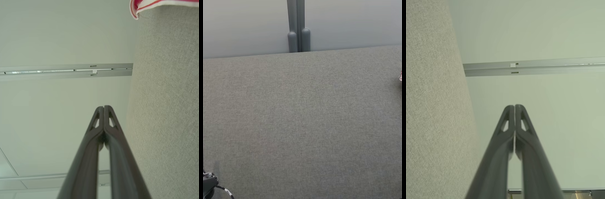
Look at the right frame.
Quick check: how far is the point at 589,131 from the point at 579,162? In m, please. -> 0.246 m
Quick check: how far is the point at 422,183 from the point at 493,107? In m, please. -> 0.646 m
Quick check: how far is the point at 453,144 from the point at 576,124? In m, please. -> 0.704 m
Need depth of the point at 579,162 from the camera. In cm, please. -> 98.0 cm
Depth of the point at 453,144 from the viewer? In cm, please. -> 33.1 cm
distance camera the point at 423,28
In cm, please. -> 24.4 cm
